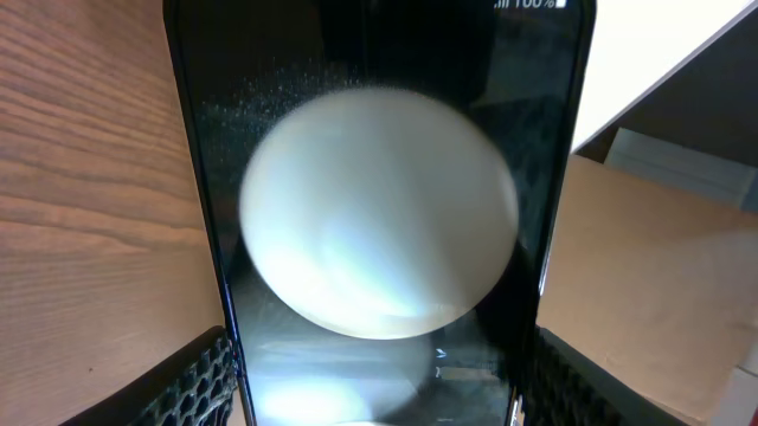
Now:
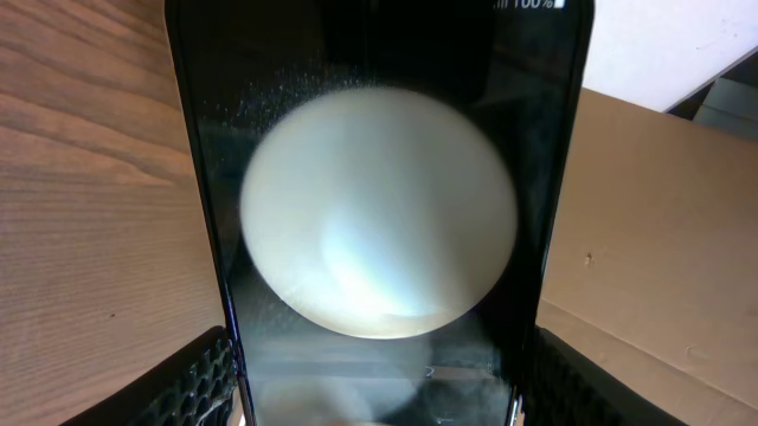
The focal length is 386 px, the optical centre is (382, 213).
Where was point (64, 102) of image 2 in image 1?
[66, 198]
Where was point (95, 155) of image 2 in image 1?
[86, 235]
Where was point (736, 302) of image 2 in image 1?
[640, 312]
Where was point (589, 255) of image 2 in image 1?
hidden
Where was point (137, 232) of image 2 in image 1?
[116, 294]
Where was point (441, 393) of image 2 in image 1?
moved
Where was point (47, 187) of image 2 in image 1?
[47, 265]
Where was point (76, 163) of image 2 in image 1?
[71, 244]
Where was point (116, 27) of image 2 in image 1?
[109, 137]
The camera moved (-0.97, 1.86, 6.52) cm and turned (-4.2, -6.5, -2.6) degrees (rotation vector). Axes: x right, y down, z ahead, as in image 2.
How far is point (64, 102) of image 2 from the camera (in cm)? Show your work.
Same point in image 1: (66, 198)
Lens distortion: small
Without the rotation = (66, 198) rotated by (4.2, 6.5, 2.6) degrees = (133, 159)
Disparity in x = 133 - 64 = 69 px
Pixels from centre = 133 - 382 = -249 px
Depth = (focal length · move right - pixels from centre · move ahead) / disparity = (386 · (-0.97) - (-249) · 6.52) / 69 = (-374.42 - (-1623.48)) / 69 = 1249.06 / 69 = 18.1 cm
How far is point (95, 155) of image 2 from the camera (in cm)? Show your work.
Same point in image 1: (86, 235)
Lens distortion: small
Without the rotation = (86, 235) rotated by (4.2, 6.5, 2.6) degrees = (150, 195)
Disparity in x = 150 - 95 = 55 px
Pixels from centre = 150 - 382 = -232 px
Depth = (focal length · move right - pixels from centre · move ahead) / disparity = (386 · (-0.97) - (-232) · 6.52) / 55 = (-374.42 - (-1512.64)) / 55 = 1138.22 / 55 = 20.7 cm
